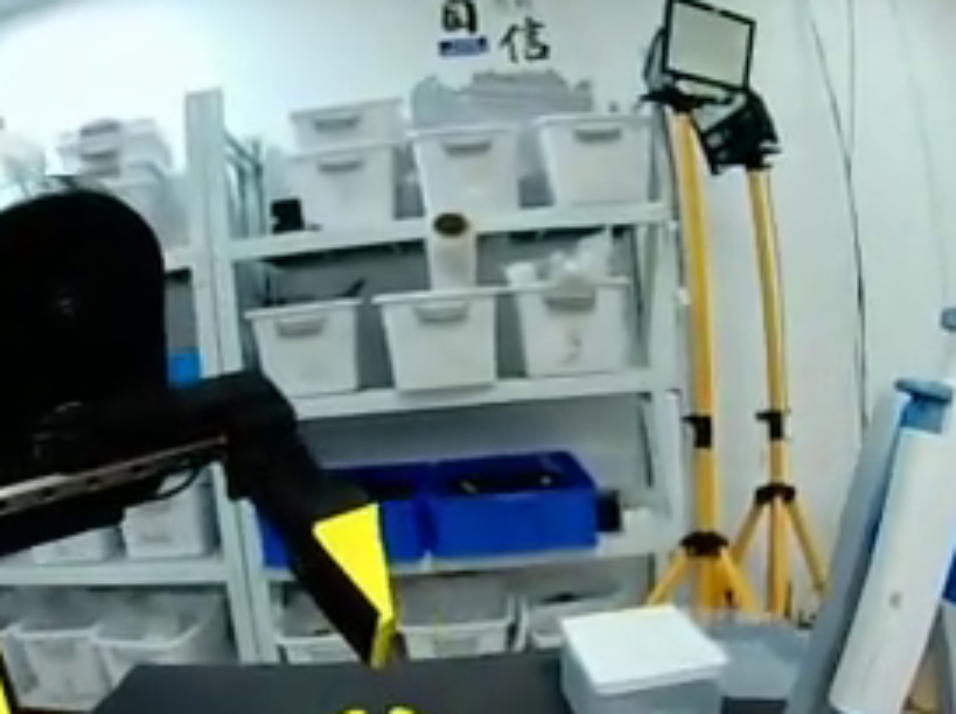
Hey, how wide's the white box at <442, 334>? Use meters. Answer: 0.248 m.
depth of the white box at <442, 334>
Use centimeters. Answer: 171.6 cm.
